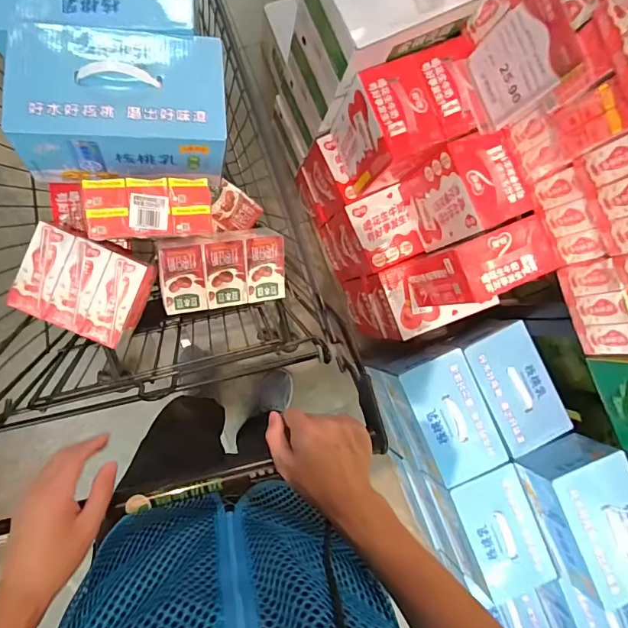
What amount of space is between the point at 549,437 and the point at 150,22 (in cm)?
116.4

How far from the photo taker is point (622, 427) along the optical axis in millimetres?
900

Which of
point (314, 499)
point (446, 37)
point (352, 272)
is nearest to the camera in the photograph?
point (314, 499)

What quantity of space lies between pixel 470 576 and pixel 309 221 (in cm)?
106.7

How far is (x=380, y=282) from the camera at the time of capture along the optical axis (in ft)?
3.790

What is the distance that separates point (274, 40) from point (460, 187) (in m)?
0.815

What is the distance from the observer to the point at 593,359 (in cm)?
89.3

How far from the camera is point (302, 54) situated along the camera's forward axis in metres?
0.985

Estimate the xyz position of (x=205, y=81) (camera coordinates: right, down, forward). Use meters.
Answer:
(-0.155, -0.328, 0.601)

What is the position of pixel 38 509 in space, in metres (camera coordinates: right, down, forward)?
(-0.257, 0.181, 0.394)

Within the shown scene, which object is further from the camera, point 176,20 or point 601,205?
point 601,205

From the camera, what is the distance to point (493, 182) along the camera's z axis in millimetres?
879

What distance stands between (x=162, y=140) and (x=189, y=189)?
0.247 feet

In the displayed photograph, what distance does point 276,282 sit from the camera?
2.403 feet

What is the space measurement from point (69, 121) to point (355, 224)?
72.3 centimetres

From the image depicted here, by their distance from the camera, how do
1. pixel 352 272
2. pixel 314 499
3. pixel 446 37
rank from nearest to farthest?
pixel 314 499 → pixel 446 37 → pixel 352 272

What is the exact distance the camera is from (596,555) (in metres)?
0.962

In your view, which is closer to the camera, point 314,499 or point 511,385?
point 314,499

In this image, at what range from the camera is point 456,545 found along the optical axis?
1180 mm

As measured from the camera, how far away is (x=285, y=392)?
1.401 m

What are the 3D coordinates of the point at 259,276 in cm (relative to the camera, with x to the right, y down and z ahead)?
(-9.3, -6.2, 72.0)

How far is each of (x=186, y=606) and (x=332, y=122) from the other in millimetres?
1016

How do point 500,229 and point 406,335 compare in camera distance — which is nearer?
point 500,229
